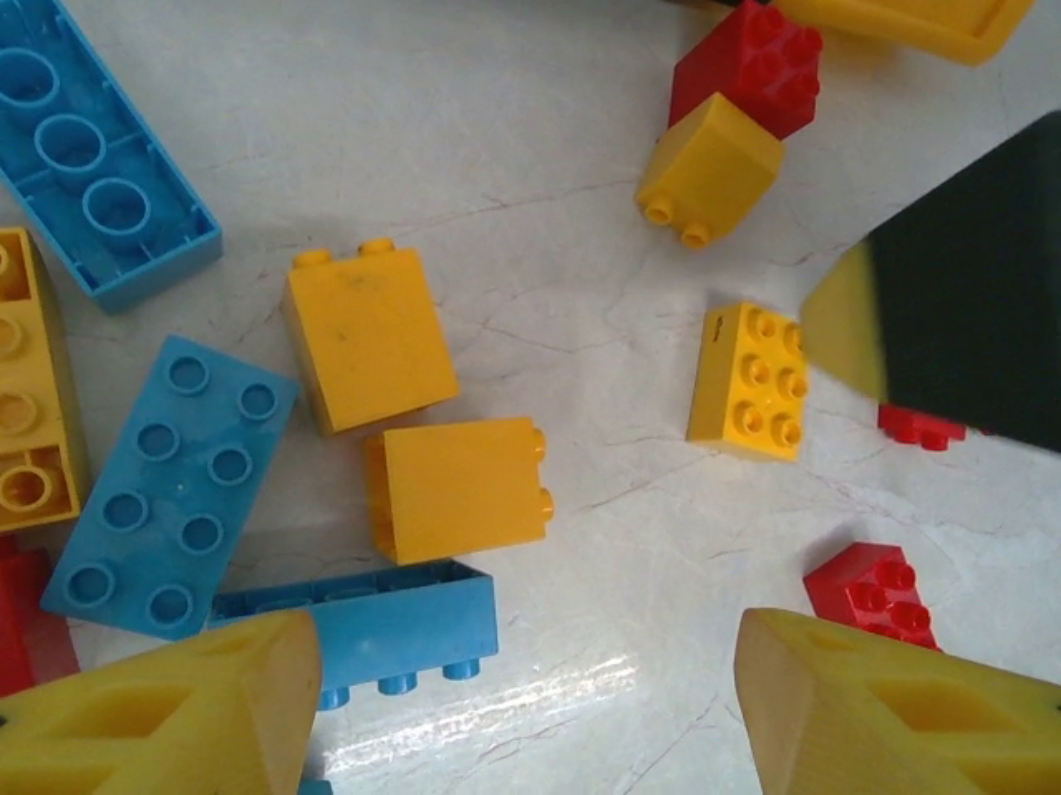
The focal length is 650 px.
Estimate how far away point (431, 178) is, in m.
0.197
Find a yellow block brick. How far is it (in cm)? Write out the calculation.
Pixel: (750, 393)
Opposite edges: (741, 454), (764, 309)
Size in pixels = √((764 - 741)² + (454 - 309)²) = 147 px
Real size ≈ 4.8 cm
Distance = focal length × real size / size in pixels = 650 × 4.8 / 147 = 21.2 cm
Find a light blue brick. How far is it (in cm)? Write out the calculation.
Pixel: (141, 563)
Opposite edges: (116, 627), (228, 356)
Size in pixels = √((228 - 116)² + (627 - 356)²) = 293 px
Real size ≈ 6.2 cm
Distance = focal length × real size / size in pixels = 650 × 6.2 / 293 = 13.8 cm
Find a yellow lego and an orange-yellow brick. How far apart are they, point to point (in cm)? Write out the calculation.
Yellow lego: pixel (362, 322), depth ≈ 15.3 cm
Orange-yellow brick: pixel (42, 439), depth ≈ 13.6 cm
Gap across the image ≈ 6.9 cm
Depth gap = 15.3 - 13.6 = 1.7 cm
Straight-line distance = √(gap across the image² + depth gap²) = √(6.9² + 1.7²) = 7.1 cm
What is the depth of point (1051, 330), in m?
0.111
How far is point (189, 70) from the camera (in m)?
0.173
